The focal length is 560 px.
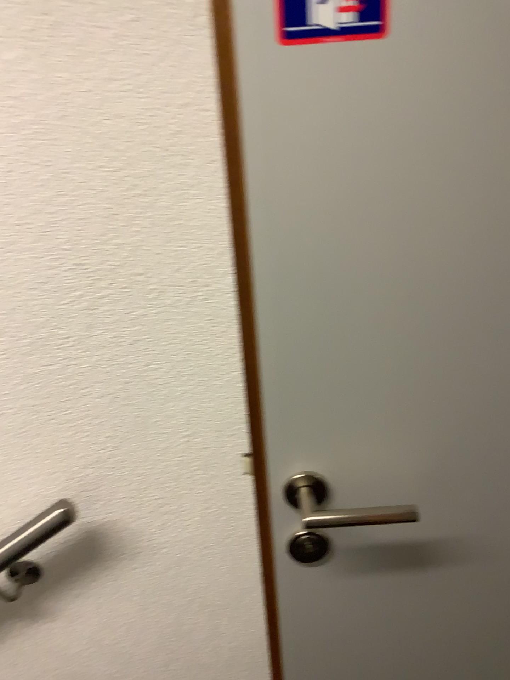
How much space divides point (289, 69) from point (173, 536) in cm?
83

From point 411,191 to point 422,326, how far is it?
14cm

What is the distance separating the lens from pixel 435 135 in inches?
19.8

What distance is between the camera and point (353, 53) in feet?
1.56

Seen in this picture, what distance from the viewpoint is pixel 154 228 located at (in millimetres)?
794

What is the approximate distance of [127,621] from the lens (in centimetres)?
110

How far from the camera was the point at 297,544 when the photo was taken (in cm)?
70

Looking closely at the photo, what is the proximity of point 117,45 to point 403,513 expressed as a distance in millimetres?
663

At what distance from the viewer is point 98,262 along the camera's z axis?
80 centimetres

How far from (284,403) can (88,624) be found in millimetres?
755

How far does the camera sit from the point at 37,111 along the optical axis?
2.36 ft

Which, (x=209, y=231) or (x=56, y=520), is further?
(x=56, y=520)

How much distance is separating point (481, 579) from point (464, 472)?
180 mm

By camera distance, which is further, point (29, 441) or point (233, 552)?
point (233, 552)

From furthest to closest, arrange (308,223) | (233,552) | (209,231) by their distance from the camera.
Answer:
(233,552) > (209,231) > (308,223)

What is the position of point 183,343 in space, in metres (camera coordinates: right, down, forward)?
(-0.11, 0.02, 0.87)

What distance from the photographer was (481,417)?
2.06ft

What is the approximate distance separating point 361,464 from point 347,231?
11.0 inches

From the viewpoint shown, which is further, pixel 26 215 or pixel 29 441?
pixel 29 441

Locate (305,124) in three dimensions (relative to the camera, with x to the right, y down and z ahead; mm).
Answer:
(46, -183, 498)

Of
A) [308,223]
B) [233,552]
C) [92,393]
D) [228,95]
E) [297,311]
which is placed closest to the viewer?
[308,223]

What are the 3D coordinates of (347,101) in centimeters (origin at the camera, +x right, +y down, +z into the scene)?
(8, -20, 49)

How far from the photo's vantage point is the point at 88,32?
2.26 ft
